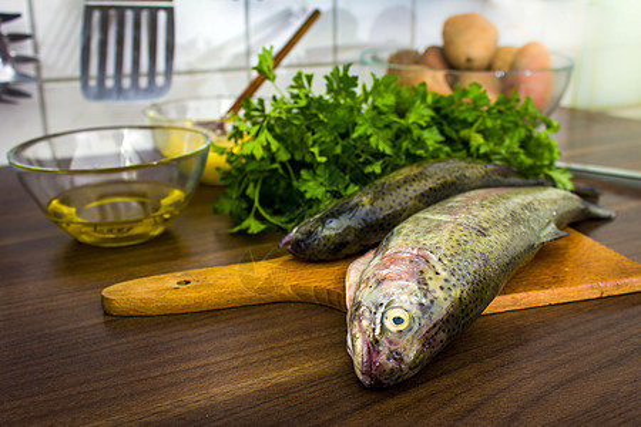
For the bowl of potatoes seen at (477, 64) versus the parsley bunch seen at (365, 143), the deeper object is the bowl of potatoes.
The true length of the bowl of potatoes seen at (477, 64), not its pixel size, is 215 millimetres.
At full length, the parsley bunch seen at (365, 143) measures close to 312 millimetres.
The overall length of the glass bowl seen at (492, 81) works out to 217 millimetres.
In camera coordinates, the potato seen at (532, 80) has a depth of 893 millimetres.
